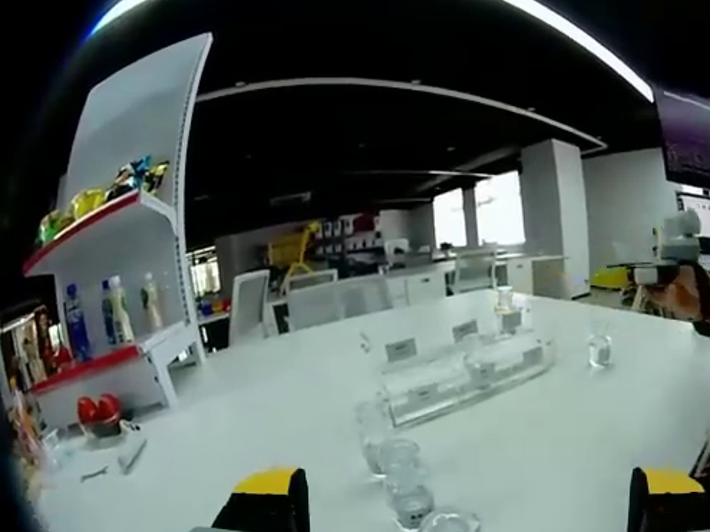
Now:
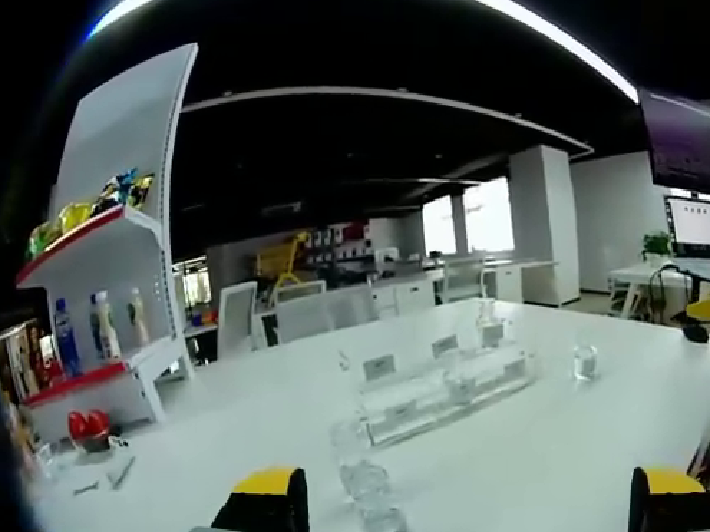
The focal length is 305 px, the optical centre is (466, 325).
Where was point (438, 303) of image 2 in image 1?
[449, 294]
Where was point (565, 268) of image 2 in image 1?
[576, 263]
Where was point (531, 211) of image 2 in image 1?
[542, 205]
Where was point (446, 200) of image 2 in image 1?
[457, 192]
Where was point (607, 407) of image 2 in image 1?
[622, 394]
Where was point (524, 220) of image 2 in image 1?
[535, 213]
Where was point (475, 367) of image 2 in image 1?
[494, 353]
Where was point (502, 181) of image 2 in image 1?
[514, 174]
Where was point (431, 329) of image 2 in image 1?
[450, 314]
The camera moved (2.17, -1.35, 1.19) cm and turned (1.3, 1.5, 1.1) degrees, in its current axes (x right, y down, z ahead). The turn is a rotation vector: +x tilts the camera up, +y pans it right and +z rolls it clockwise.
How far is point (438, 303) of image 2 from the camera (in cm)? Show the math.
Match in image 1: (449, 294)
Lens distortion: small
Without the rotation = (449, 294) rotated by (-1.3, -1.5, -1.1) degrees = (440, 301)
Disparity in x = 440 − 438 = 2 px, too small to triangulate
Depth by eye ≈ 305.5 cm
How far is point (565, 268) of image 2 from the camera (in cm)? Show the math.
Match in image 1: (576, 263)
Lens distortion: small
Without the rotation = (576, 263) rotated by (-1.3, -1.5, -1.1) degrees = (565, 269)
Disparity in y = 269 − 268 = 1 px, too small to triangulate
Depth by eye ≈ 454.6 cm
